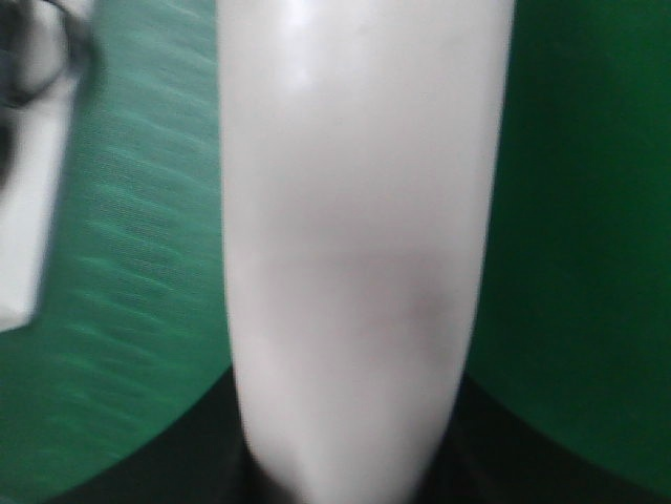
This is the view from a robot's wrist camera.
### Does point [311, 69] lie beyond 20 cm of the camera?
no

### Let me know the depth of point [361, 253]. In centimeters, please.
about 7 cm

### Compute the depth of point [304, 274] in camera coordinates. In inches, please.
about 3 in

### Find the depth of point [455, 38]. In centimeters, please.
about 7 cm

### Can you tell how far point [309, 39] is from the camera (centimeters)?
about 7 cm

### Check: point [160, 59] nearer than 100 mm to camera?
no

